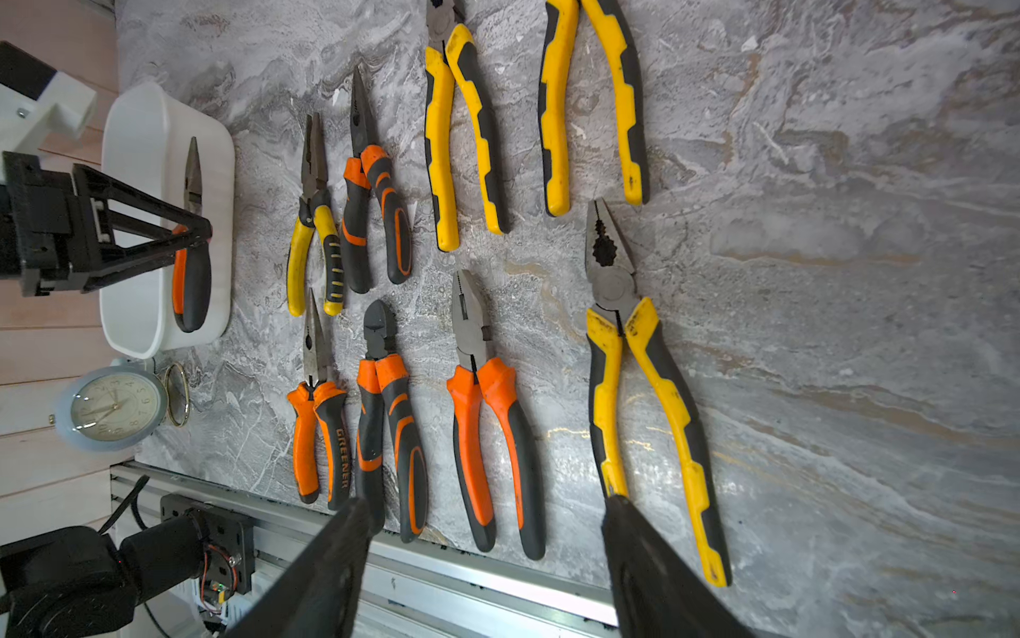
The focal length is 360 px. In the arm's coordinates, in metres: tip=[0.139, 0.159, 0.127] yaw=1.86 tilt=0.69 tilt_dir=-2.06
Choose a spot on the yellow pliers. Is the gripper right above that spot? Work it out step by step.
Yellow pliers: pixel (554, 87)
Going straight down, the gripper lands at: (594, 420)
Gap right in the picture ~ -0.022 m
Gap up in the picture ~ 0.167 m
Picture right, in the arm's axes = (cos(yaw), sin(yaw)) = (cos(1.86), sin(1.86)) = (-0.285, 0.958)
Picture up, in the arm's axes = (-sin(yaw), cos(yaw)) = (-0.958, -0.285)
Move = gap right * picture right + gap up * picture up = -0.022 * (-0.285, 0.958) + 0.167 * (-0.958, -0.285) = (-0.154, -0.069) m
Target = tip + move = (0.139, 0.159) + (-0.154, -0.069) = (-0.015, 0.090) m
Length of the move = sqrt((-0.154)**2 + (-0.069)**2) = 0.169 m
Lined up (within 0.02 m)? 0.169 >= 0.02, so no
